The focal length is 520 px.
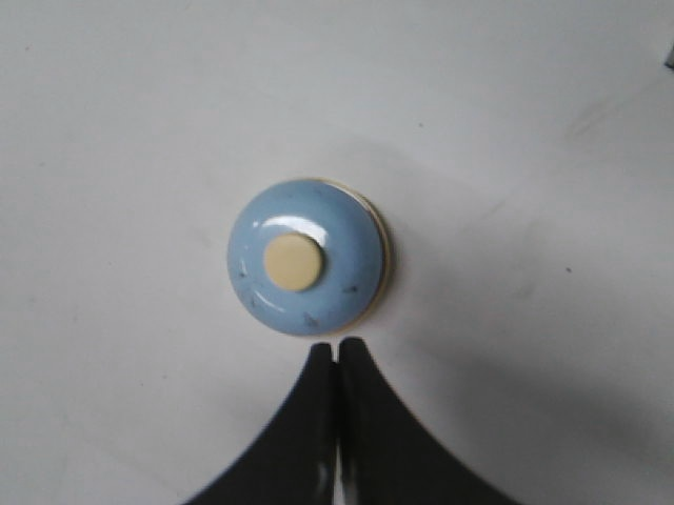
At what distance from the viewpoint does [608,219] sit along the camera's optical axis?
0.21 metres

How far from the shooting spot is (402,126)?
0.716 feet

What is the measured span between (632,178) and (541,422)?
10.4 cm

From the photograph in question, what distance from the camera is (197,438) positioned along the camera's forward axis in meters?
0.22

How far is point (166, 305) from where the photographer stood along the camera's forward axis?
0.23 meters

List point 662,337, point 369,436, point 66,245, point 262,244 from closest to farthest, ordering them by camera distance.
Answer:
point 369,436 < point 262,244 < point 662,337 < point 66,245

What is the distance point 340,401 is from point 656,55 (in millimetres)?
200

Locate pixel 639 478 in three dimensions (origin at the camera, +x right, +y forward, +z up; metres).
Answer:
(0.120, 0.204, -0.093)

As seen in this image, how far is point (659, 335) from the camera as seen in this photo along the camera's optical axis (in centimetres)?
20.5

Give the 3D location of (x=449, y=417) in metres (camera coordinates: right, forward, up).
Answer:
(0.047, 0.212, -0.072)

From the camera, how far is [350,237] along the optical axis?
0.607ft

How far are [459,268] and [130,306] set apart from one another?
0.467 feet

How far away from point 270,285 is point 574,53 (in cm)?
15.4

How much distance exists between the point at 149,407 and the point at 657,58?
0.25 m

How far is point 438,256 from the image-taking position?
215 mm

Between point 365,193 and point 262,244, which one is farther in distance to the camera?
point 365,193

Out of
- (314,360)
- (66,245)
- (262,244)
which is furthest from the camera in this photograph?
(66,245)

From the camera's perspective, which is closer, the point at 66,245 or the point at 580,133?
the point at 580,133

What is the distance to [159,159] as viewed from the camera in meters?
0.23

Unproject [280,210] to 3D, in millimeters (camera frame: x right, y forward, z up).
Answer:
(-19, 183, 10)

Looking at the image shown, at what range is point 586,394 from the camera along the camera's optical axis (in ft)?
0.68

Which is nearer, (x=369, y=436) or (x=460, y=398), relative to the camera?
(x=369, y=436)

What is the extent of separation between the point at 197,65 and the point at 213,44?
0.45 inches
